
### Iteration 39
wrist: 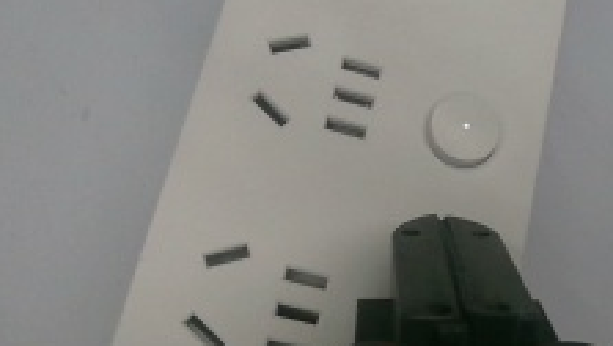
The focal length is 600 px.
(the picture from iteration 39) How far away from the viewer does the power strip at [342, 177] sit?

115 mm.

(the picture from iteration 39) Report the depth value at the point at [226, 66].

121 mm.


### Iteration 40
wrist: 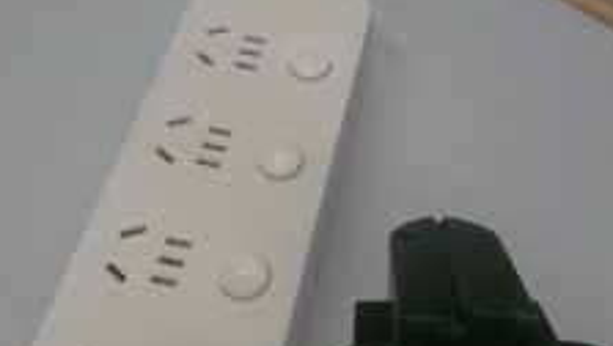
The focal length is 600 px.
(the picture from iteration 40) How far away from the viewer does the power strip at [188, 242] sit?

189 mm.

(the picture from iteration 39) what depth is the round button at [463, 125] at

118 mm.


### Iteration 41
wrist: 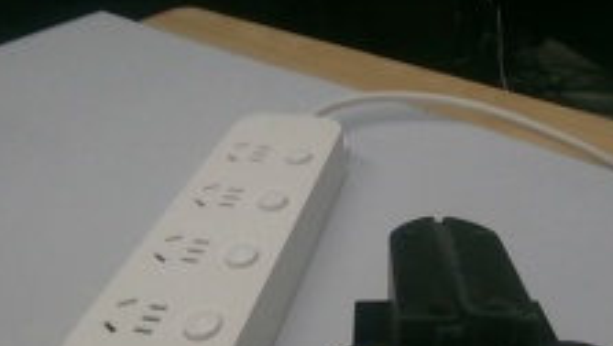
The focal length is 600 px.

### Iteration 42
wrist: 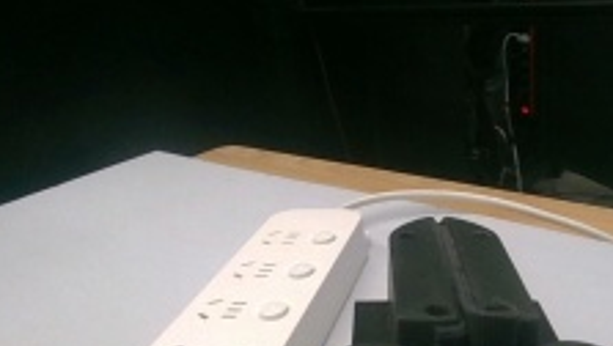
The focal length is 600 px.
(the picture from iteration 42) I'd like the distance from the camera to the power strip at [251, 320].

304 mm.

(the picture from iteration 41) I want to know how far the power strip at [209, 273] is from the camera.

266 mm.

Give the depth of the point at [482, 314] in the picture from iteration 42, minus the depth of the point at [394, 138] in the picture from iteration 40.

-174 mm.

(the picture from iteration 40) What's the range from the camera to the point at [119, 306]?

178 mm.

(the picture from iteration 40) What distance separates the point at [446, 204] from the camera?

233 mm.

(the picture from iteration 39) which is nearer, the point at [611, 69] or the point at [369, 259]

The point at [369, 259].

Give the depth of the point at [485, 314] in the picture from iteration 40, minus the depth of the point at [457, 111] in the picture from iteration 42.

-1638 mm.

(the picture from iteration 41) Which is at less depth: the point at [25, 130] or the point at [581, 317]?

The point at [581, 317].

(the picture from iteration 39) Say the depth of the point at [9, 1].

154 mm.

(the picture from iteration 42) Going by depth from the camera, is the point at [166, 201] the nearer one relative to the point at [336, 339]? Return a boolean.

False

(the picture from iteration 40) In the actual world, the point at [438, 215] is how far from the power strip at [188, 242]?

97 mm.

